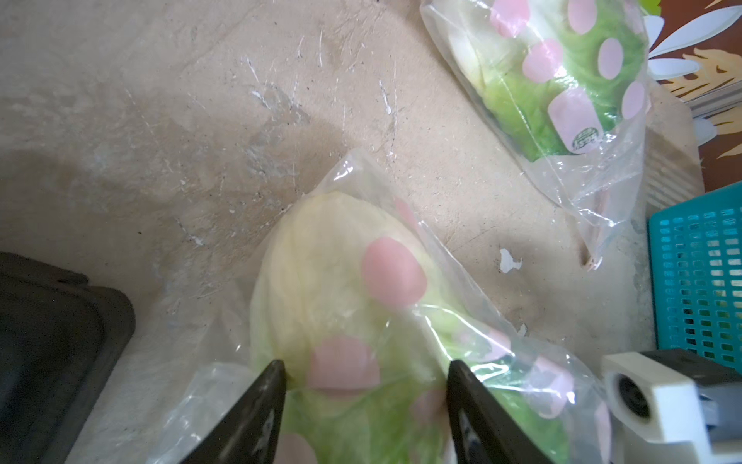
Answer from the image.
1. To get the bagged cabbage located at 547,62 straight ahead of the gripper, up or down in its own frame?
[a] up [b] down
a
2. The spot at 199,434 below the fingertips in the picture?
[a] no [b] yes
b
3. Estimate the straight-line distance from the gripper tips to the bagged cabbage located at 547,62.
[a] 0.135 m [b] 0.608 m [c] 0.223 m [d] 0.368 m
c
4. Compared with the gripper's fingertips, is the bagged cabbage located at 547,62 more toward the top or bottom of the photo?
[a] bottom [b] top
b
